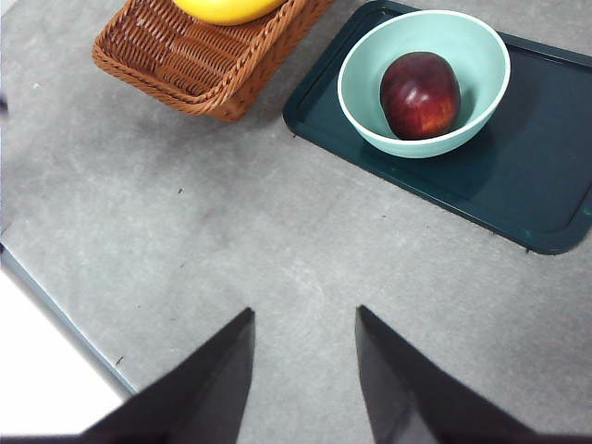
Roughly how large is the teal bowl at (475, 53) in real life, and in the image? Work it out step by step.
Actual span ≈ 12.1 cm
Edge pixels: (366, 139), (482, 22)
Apparent span = √((482 − 366)² + (139 − 22)²) = 165 px
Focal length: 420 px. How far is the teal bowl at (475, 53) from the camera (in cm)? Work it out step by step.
Distance = focal length × actual span ÷ apparent span = 420 × 12.1 ÷ 165 = 30.8 cm
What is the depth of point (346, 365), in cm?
29.7
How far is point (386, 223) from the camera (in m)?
0.330
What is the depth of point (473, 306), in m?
0.288
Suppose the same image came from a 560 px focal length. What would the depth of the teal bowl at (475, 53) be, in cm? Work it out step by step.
Distance = focal length × actual span ÷ apparent span = 560 × 12.1 ÷ 165 = 41.1 cm
